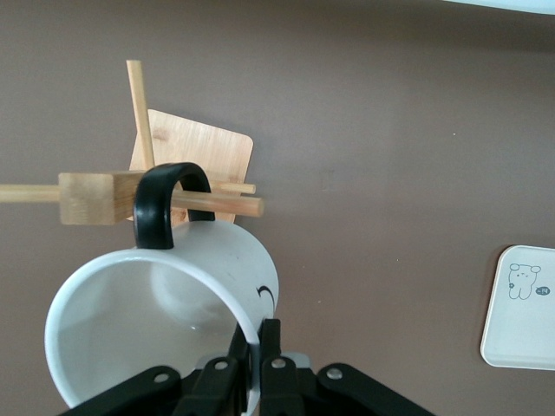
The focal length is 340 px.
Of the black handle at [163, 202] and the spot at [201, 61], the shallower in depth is the black handle at [163, 202].
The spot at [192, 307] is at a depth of 222mm.
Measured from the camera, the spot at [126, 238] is 493mm away.
